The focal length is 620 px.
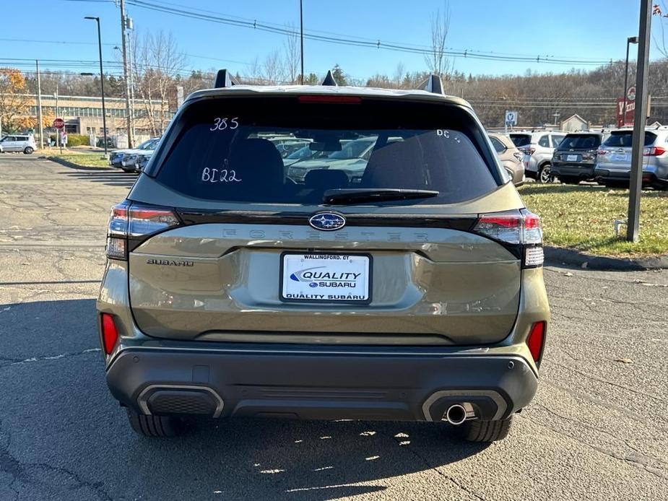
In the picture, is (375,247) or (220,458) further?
(220,458)

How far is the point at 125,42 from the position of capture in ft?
126

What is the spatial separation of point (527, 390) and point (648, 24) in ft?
25.5

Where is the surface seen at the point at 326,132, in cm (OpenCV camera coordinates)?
(-3, -56, 293)

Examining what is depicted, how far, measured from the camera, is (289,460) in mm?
3236

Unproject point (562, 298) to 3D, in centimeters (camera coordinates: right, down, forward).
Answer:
(242, 51, 658)

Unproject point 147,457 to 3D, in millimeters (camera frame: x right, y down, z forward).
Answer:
(-975, 1083, 3248)

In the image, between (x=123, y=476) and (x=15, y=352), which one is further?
(x=15, y=352)

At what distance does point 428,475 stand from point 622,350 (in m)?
2.63

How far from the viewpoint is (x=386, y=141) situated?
9.50 feet

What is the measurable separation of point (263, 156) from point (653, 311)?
4.85 meters

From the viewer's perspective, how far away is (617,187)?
1619 centimetres

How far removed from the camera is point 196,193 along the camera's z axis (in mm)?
2723

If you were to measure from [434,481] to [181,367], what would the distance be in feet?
4.48

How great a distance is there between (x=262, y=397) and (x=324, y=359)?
32 centimetres

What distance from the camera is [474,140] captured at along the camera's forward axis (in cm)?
294

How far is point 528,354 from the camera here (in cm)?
276

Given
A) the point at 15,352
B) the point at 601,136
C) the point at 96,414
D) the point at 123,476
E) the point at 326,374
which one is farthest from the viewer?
the point at 601,136

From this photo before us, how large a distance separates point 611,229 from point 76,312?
8.11m

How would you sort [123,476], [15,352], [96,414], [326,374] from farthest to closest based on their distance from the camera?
[15,352] → [96,414] → [123,476] → [326,374]

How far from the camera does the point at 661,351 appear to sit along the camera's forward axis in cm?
493

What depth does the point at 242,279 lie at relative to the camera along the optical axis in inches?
104
